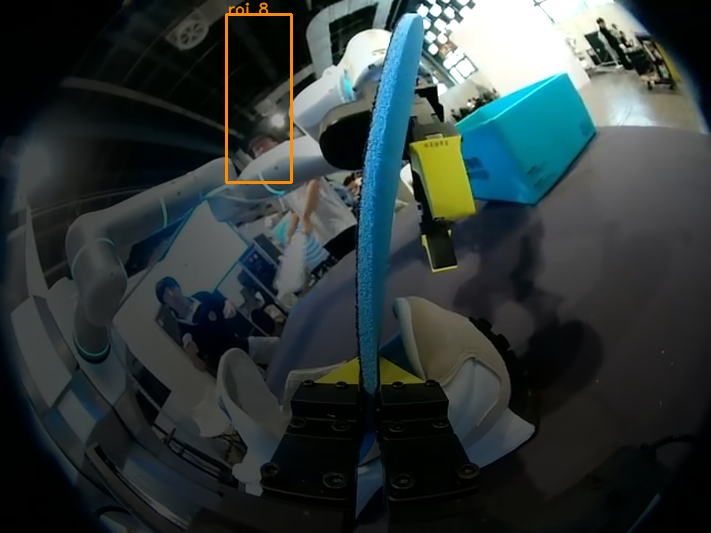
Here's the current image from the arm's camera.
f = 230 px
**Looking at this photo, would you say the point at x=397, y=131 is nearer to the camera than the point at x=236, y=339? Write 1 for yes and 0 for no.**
1

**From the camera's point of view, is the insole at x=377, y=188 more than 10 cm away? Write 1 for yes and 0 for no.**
0

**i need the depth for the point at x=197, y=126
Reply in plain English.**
343.2 cm from the camera.

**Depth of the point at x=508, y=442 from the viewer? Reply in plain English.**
Roughly 9.7 cm from the viewpoint.

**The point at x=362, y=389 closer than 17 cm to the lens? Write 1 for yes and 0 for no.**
1

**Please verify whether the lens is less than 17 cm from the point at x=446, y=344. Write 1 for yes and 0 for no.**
1

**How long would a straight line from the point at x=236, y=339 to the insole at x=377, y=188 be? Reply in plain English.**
Looks like 195.8 cm.

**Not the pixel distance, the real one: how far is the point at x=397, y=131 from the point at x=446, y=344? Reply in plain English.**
Estimated: 9.6 cm.

